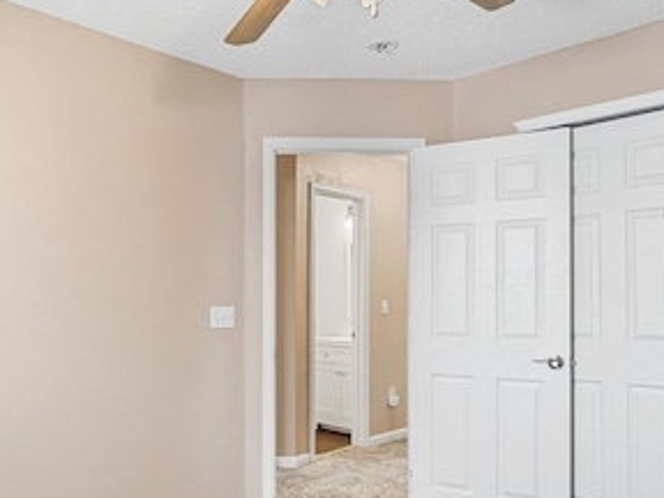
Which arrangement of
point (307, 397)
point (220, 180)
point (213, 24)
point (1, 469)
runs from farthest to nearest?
1. point (307, 397)
2. point (220, 180)
3. point (213, 24)
4. point (1, 469)

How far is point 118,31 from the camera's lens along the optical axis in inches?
120

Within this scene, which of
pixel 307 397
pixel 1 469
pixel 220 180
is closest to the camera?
pixel 1 469

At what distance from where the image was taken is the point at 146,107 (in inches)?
128

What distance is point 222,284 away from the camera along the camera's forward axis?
3561 mm

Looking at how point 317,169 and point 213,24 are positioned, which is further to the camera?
point 317,169

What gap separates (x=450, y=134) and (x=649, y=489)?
1.98 m

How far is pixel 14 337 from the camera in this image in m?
2.65

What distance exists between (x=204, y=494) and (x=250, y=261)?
4.00 feet

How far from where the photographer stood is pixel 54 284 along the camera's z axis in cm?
280

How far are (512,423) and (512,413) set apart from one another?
45 millimetres

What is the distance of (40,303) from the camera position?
9.01 feet

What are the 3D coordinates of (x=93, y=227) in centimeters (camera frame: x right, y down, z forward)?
(-105, -9, 297)

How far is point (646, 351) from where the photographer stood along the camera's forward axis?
328cm

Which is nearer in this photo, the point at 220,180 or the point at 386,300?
the point at 220,180

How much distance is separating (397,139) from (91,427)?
2.15 meters

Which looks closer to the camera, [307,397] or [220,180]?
[220,180]

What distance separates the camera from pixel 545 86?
364 centimetres

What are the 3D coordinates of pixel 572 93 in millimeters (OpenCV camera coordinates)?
(1127, -732, 3548)

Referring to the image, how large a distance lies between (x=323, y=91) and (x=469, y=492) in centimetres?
221

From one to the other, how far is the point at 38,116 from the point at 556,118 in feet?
7.76

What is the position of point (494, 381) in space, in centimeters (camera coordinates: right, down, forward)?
(79, 67, 356)

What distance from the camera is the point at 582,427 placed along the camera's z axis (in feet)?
11.2
